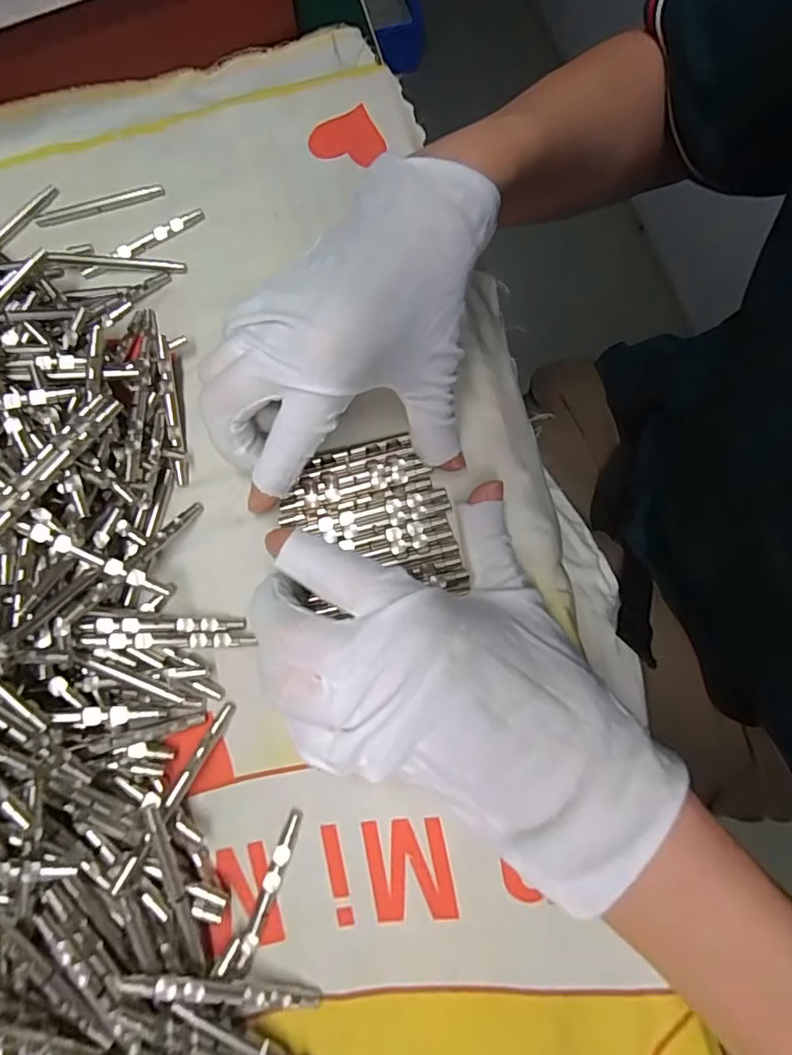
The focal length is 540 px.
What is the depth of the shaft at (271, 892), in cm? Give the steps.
Edge pixels: (299, 811), (237, 975)
Real size: about 6.6 cm
Size in the image = sqrt((299 - 237)^2 + (975 - 811)^2) = 175 px
Depth = focal length * real size / size in the image = 540 * 6.6 / 175 = 20.4 cm
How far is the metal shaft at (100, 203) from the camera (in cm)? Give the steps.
Edge pixels: (37, 222), (165, 190)
Real size: about 6.9 cm
Size in the image = sqrt((165 - 37)^2 + (222 - 190)^2) = 132 px
Depth = focal length * real size / size in the image = 540 * 6.9 / 132 = 28.2 cm
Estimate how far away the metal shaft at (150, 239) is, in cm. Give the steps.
Edge pixels: (83, 277), (203, 212)
Real size: about 6.9 cm
Size in the image = sqrt((203 - 83)^2 + (277 - 212)^2) = 136 px
Depth = focal length * real size / size in the image = 540 * 6.9 / 136 = 27.4 cm
